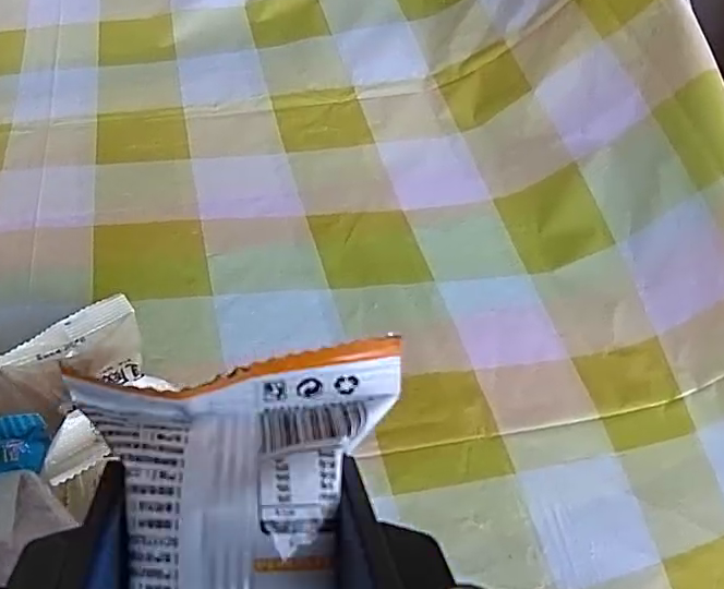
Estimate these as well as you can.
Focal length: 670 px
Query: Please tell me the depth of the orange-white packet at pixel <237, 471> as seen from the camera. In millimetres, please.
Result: 104
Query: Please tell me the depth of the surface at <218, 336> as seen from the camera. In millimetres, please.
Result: 294
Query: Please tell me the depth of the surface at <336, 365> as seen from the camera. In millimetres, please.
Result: 119
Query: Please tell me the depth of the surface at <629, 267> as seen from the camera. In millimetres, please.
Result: 354
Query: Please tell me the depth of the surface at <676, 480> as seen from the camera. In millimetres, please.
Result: 290
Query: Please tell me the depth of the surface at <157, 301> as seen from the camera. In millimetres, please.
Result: 302
